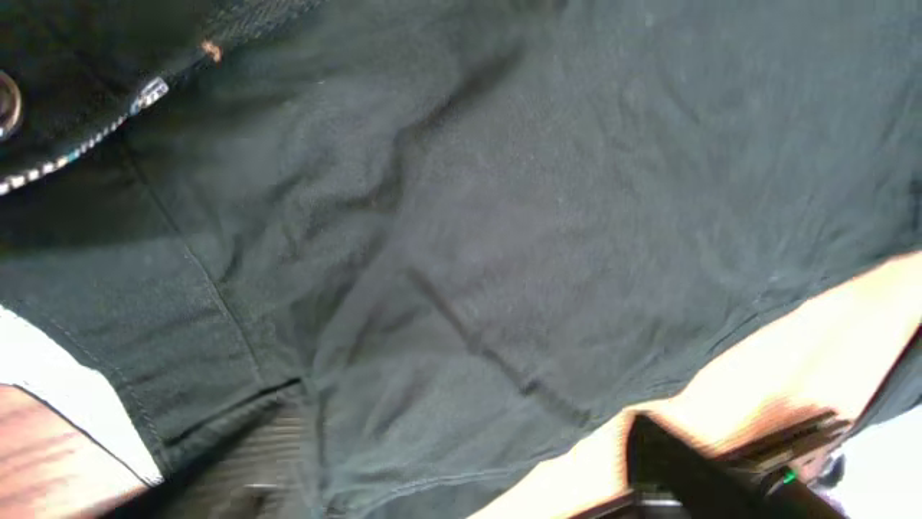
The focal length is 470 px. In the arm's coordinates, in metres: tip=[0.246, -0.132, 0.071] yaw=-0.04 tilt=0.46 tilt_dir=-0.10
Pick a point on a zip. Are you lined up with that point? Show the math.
Zip: at (87, 144)
Spot straight below the gripper: (354, 255)
Error right in the picture ≈ -0.063 m
Error up in the picture ≈ 0.046 m
Picture right, in the arm's axes = (cos(yaw), sin(yaw)) = (cos(-0.04), sin(-0.04)) = (0.999, -0.040)
Picture up, in the arm's axes = (-sin(yaw), cos(yaw)) = (0.040, 0.999)
Move = error right * picture right + error up * picture up = -0.063 * (0.999, -0.040) + 0.046 * (0.040, 0.999) = (-0.061, 0.048) m
Goal = tip + move = (0.246, -0.132) + (-0.061, 0.048) = (0.185, -0.084) m
Length of the move = sqrt((-0.061)^2 + 0.048^2) = 0.078 m
Lined up (within 0.02 m)? 0.078 >= 0.02, so no
